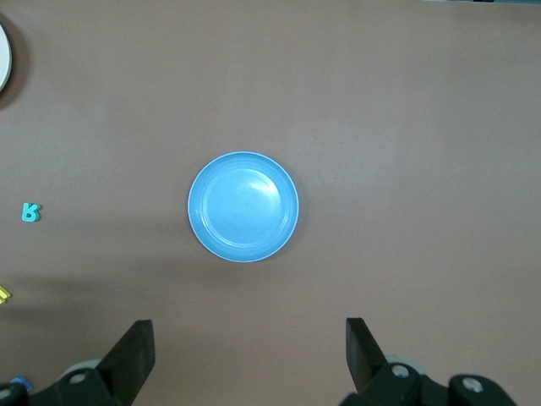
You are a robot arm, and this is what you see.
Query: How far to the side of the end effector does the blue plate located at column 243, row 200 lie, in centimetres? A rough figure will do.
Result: left 4
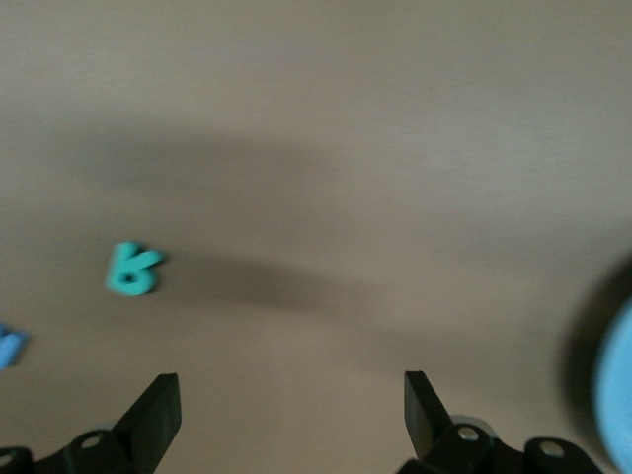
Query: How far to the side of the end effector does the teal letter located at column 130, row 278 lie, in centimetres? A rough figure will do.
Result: left 11
